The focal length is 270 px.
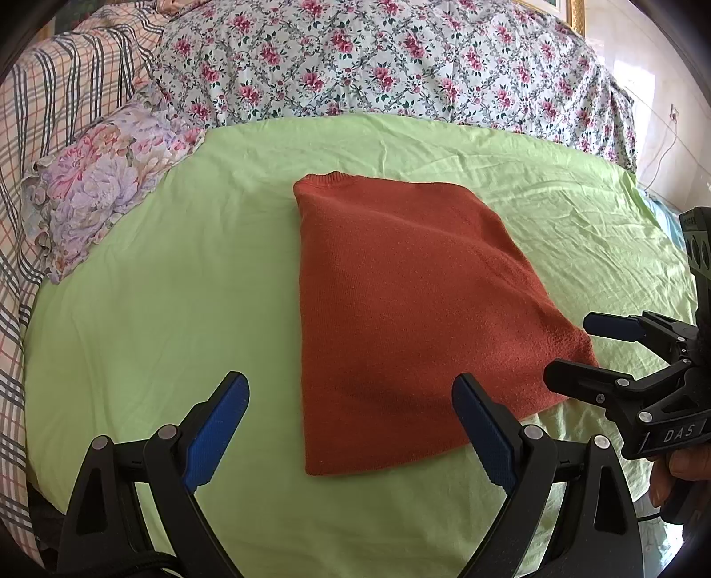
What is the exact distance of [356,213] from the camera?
0.28 metres

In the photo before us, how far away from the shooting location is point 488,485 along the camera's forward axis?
0.481ft

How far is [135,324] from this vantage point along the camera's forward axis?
0.23 meters

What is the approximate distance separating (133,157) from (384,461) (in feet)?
2.15

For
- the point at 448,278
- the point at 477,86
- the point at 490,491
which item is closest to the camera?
the point at 490,491

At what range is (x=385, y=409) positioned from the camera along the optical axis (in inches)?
6.60

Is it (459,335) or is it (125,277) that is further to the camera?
(125,277)

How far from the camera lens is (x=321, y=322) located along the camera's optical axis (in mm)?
204

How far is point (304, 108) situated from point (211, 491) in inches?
27.02

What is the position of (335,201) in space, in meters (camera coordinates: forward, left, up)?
(0.298, 0.017, 0.110)

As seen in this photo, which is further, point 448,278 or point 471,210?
point 471,210

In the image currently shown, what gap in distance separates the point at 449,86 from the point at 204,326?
667 millimetres

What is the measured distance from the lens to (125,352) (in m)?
0.21

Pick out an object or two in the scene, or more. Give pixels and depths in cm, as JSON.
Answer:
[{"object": "folded red sweater", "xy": [400, 303], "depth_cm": 20.6}, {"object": "green sheet", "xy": [156, 311], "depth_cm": 24.6}]

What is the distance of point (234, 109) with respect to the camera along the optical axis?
1.619 feet

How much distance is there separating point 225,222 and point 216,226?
0.049 feet

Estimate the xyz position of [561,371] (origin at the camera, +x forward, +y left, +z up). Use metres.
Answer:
(0.082, -0.083, -0.028)

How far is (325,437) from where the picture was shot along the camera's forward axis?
0.530 feet
